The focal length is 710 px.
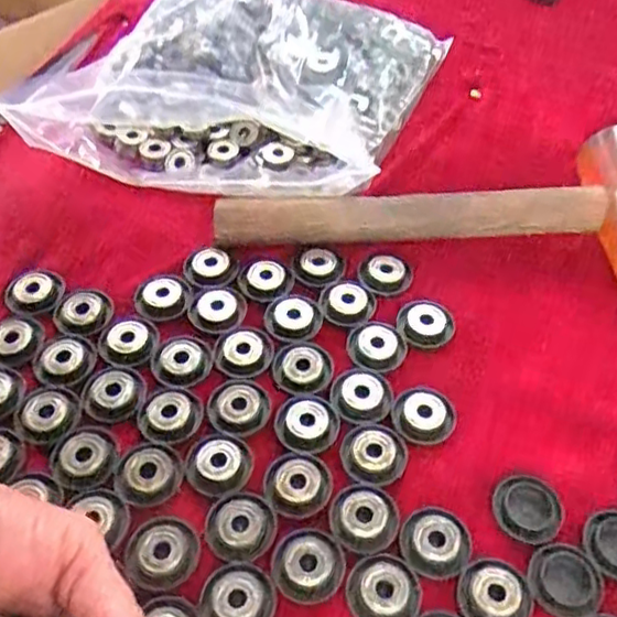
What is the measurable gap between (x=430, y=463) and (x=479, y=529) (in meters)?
0.040

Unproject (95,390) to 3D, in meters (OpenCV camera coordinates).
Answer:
(-0.114, 0.044, 0.379)

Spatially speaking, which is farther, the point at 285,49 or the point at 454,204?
the point at 285,49

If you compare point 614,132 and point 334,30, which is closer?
point 614,132

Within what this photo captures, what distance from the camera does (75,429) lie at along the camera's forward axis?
0.368m

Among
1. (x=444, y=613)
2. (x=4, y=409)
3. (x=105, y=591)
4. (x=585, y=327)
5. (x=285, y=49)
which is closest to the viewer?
(x=105, y=591)

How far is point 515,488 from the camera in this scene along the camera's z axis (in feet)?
1.149

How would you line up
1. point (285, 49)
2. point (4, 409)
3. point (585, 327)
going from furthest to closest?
point (285, 49) → point (585, 327) → point (4, 409)

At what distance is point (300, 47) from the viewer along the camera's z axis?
50.8cm

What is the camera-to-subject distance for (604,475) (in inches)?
14.01

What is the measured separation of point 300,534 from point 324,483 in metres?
0.028

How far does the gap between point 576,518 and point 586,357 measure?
102 millimetres

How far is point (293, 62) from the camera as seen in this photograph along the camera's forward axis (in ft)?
1.613

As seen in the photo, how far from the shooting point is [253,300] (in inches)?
16.65

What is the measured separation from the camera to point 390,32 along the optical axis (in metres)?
0.543

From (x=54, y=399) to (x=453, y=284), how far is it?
0.776ft

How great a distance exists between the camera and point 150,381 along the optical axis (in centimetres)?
38.6

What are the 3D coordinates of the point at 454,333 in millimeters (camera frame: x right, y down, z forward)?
(85, 14, 412)

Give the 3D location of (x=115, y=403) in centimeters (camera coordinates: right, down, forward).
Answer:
(-10.2, 5.0, 37.6)

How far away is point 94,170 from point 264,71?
147 millimetres

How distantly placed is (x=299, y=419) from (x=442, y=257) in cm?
13.9

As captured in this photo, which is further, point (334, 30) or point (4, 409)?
point (334, 30)

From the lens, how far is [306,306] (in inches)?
16.32
